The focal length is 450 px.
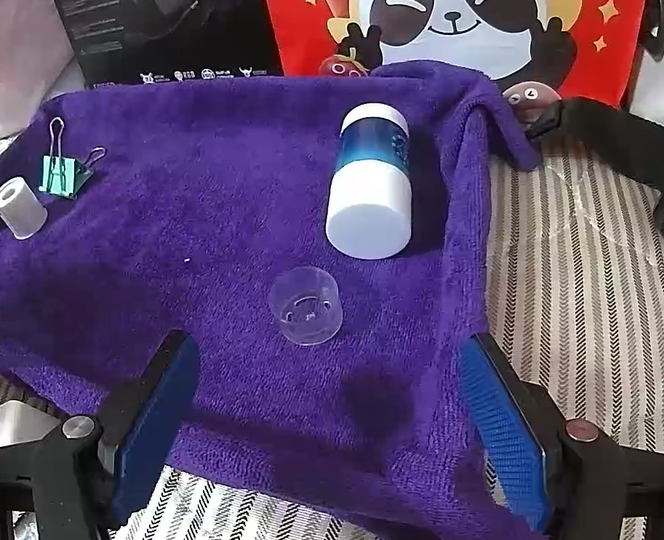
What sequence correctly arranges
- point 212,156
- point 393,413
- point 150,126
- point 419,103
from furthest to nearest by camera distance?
point 150,126 > point 212,156 > point 419,103 > point 393,413

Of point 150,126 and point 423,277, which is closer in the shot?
point 423,277

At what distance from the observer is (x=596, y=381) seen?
5.88 inches

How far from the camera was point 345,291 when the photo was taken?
0.618 ft

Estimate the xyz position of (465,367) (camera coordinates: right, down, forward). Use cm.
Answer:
(3.6, 2.7, 11.5)

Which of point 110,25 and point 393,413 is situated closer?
point 393,413

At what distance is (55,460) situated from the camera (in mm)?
65

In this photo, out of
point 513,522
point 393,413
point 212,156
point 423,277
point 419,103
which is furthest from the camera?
point 212,156

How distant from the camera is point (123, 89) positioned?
28.3 centimetres

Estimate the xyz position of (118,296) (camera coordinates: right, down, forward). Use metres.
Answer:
(-0.106, 0.015, 0.204)

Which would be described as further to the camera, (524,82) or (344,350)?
(524,82)

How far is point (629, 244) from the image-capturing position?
7.27 inches

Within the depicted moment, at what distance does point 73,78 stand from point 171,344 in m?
0.378

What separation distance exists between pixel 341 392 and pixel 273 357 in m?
0.031

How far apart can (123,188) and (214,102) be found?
81 millimetres

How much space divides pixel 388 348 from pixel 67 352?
5.90 inches

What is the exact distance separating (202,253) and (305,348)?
7.6 centimetres

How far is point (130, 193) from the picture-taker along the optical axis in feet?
0.835

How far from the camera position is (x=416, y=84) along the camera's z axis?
22.1 cm

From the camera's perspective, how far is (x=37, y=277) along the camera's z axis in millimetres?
221

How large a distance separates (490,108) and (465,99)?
0.013 metres

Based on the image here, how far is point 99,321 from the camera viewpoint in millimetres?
196

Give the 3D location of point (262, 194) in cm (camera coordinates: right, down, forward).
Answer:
(-3.7, -4.0, 23.4)
